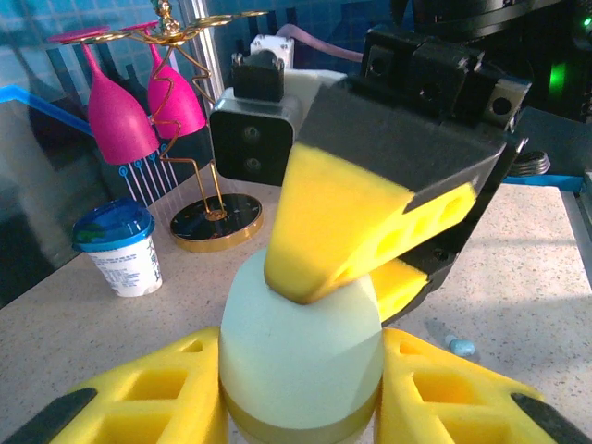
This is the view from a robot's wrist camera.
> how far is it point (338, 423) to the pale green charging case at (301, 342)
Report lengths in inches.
0.7 inches
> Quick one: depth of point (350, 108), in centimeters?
10.6 centimeters
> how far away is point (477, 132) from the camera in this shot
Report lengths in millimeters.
104 millimeters
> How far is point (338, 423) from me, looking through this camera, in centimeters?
7.3 centimeters
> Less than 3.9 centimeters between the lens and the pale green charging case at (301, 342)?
no
